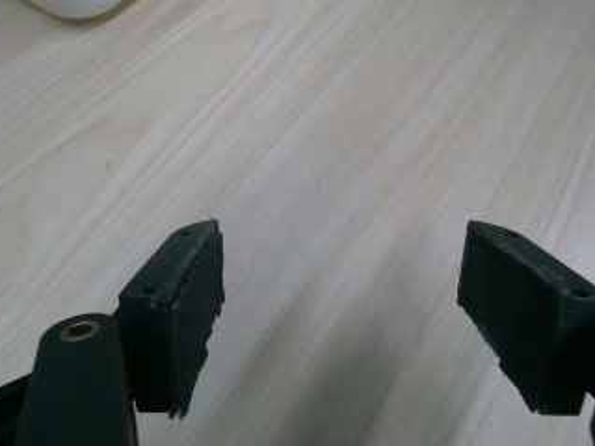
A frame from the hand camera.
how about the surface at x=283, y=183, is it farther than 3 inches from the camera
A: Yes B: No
A
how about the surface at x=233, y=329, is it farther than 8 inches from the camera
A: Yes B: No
B
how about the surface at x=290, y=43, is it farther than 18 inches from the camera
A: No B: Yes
A
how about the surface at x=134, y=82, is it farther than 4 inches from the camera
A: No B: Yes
B
